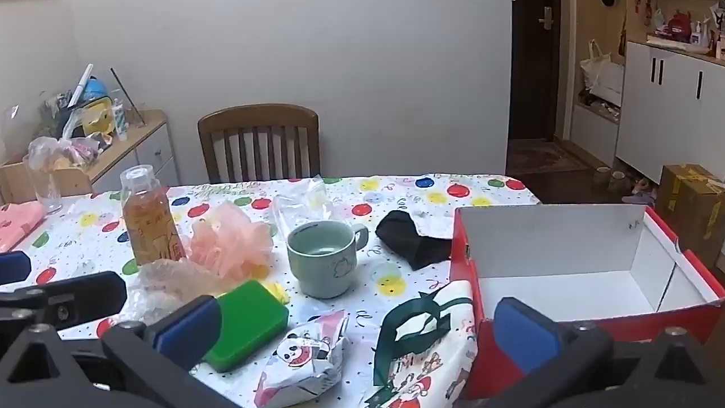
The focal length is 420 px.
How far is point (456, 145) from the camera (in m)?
1.592
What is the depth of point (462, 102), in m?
1.520
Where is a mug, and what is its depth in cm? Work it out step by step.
Position in the image: (313, 241)
Opposite edges: (318, 298), (330, 220)
Apparent span = sqrt((330 - 318)**2 + (298 - 220)**2) = 79 px
Physical span ~ 10.8 cm
Depth = focal length * physical span / apparent span = 420 * 10.8 / 79 = 57.4 cm
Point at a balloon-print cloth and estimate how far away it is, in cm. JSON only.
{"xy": [84, 239], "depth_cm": 70.5}
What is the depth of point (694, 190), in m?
1.470
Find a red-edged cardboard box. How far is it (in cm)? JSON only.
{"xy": [611, 267], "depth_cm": 52.9}
